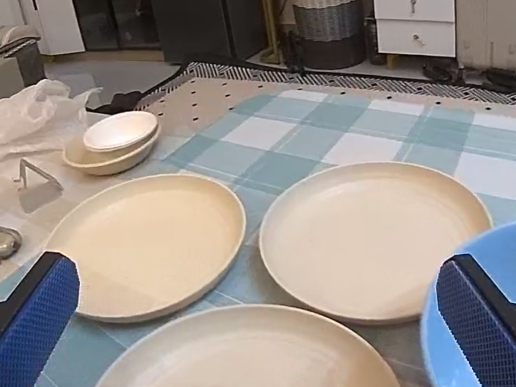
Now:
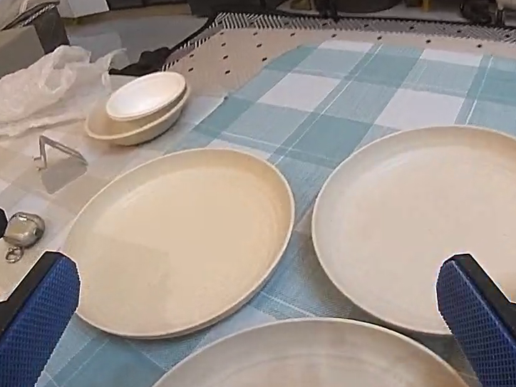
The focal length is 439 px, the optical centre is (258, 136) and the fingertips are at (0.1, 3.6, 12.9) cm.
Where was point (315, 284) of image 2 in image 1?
[261, 285]
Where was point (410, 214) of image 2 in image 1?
[345, 232]
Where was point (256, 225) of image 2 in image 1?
[212, 237]
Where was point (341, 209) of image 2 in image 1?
[285, 226]
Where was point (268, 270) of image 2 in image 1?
[220, 269]
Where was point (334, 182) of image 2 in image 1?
[281, 205]
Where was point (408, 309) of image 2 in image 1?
[339, 305]
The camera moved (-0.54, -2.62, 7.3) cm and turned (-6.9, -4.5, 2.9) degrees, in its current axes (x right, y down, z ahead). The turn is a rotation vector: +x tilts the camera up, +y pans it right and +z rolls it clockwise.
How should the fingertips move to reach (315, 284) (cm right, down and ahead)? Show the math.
Same point in image 1: (261, 285)
Lens distortion: small
Corrected for the turn = (261, 285) rotated by (6.9, 4.5, -2.9) degrees = (301, 227)
Disparity in y = 227 - 284 = -57 px
Pixels from centre = 227 - 136 = 91 px
Depth = (focal length * move down - pixels from centre * move ahead) / disparity = (439 * (-2.62) - 91 * 7.3) / (-57) = (-1150.18 - 664.3) / (-57) = -1814.48 / (-57) = 31.8 cm
Right of the camera ≈ 4.3 cm
Down from the camera ≈ 11.2 cm
From the fingertips = (right, down, depth) - fingertips = (4.3, 11.2, 31.8) - (0.1, 3.6, 12.9) = (4.2, 7.6, 18.9) cm
Is that point where the fingertips would close? no
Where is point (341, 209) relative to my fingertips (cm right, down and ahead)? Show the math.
Same point in image 1: (285, 226)
Lens distortion: small
Corrected for the turn = (285, 226) rotated by (6.9, 4.5, -2.9) degrees = (322, 170)
Disparity in y = 170 - 209 = -39 px
Pixels from centre = 170 - 136 = 34 px
Depth = (focal length * move down - pixels from centre * move ahead) / disparity = (439 * (-2.62) - 34 * 7.3) / (-39) = (-1150.18 - 248.2) / (-39) = -1398.38 / (-39) = 35.9 cm
Right of the camera ≈ 6.9 cm
Down from the camera ≈ 6.1 cm
From the fingertips = (right, down, depth) - fingertips = (6.9, 6.1, 35.9) - (0.1, 3.6, 12.9) = (6.8, 2.5, 23.0) cm
Is that point where the fingertips would close? no
